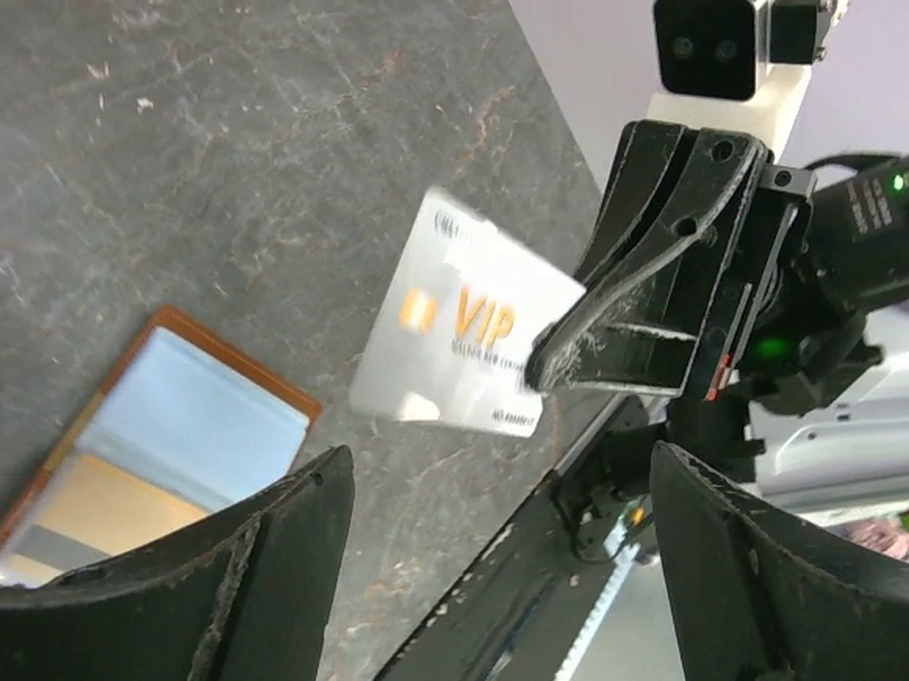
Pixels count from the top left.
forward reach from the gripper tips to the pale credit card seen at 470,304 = 0.038 m
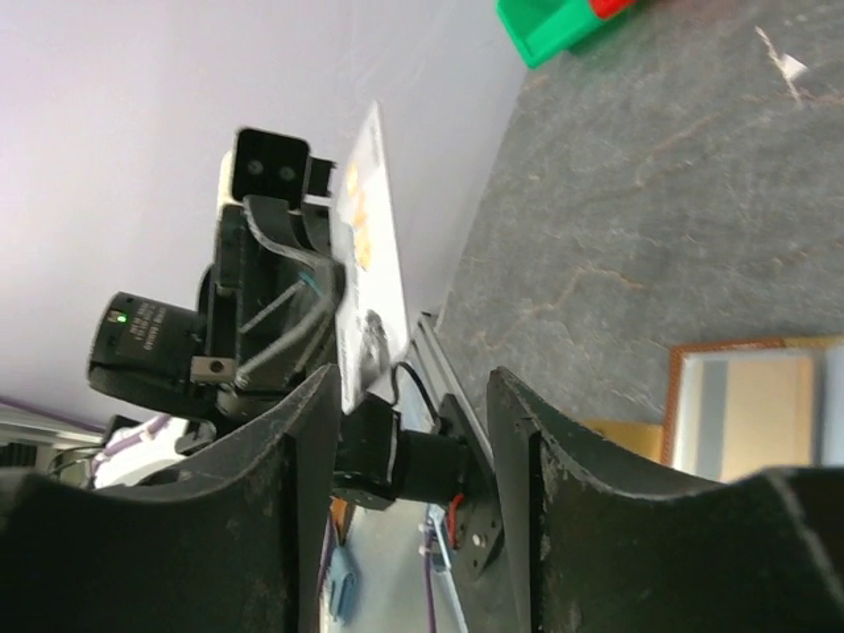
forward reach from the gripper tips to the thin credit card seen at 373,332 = 0.007 m
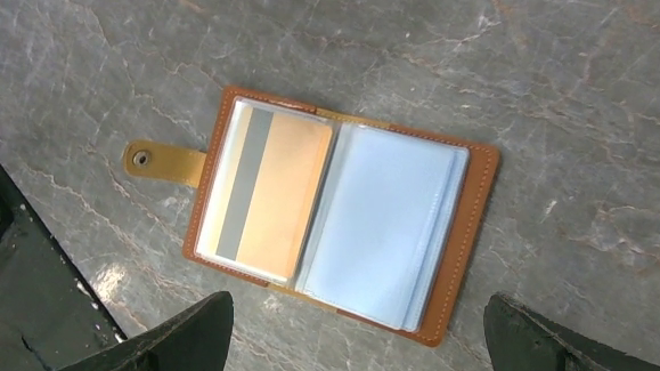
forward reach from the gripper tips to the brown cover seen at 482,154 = 0.092 m
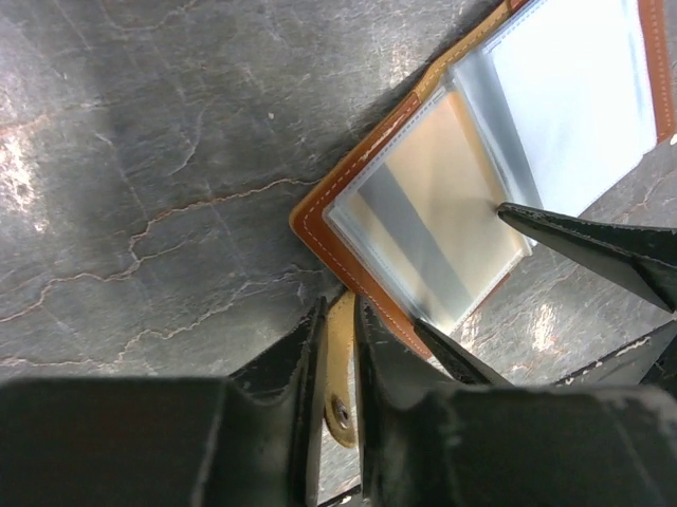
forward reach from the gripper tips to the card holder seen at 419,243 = 0.024 m
